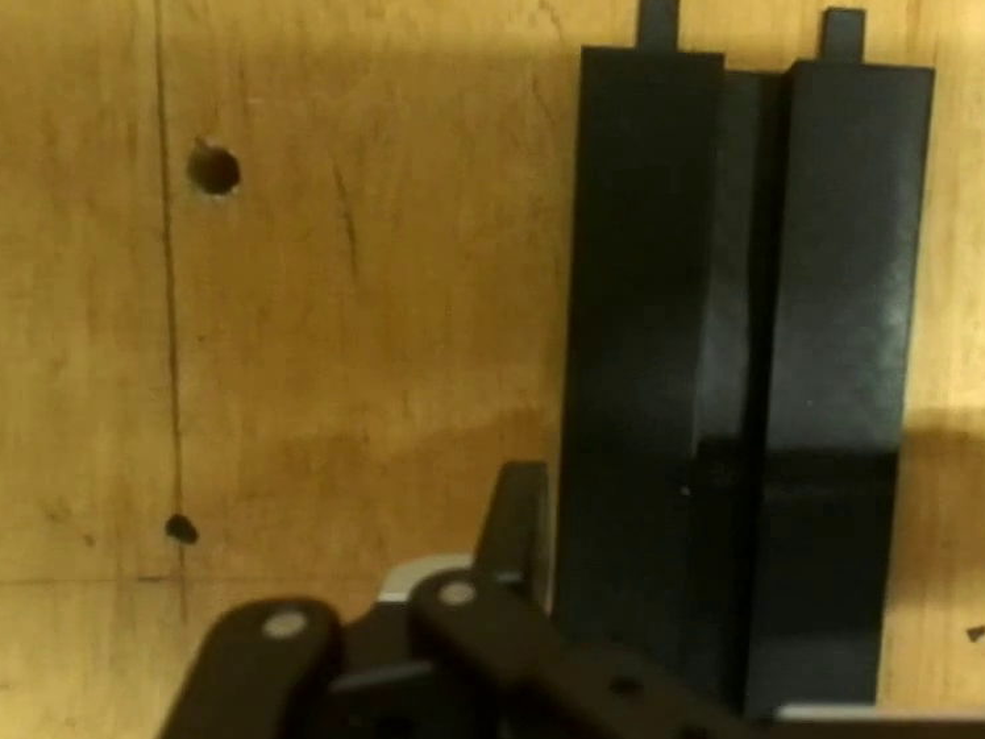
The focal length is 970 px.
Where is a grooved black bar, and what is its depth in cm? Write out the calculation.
Position in the image: (860, 106)
Edges: (771, 385), (902, 395)
Size in pixels = √((902 − 771)² + (395 − 385)²) = 131 px
Physical size ≈ 2.5 cm
Distance from the camera = focal length × physical size / size in pixels = 970 × 2.5 / 131 = 18.5 cm
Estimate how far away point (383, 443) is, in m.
0.191
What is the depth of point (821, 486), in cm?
18.6
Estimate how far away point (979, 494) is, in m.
0.200
